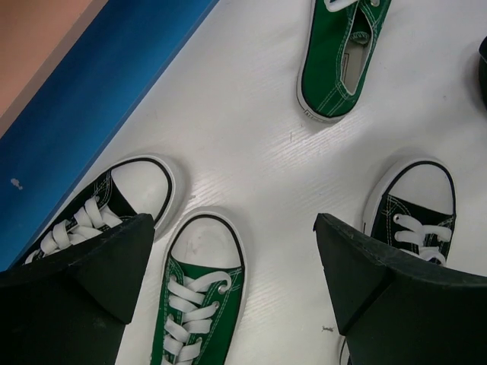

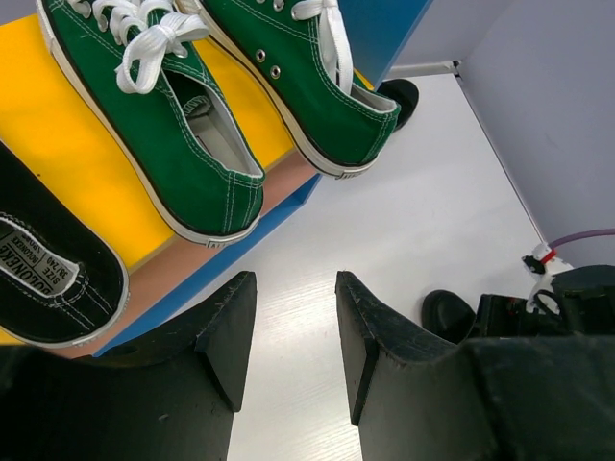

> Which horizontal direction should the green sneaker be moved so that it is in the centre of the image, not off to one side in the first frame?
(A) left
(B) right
(A) left
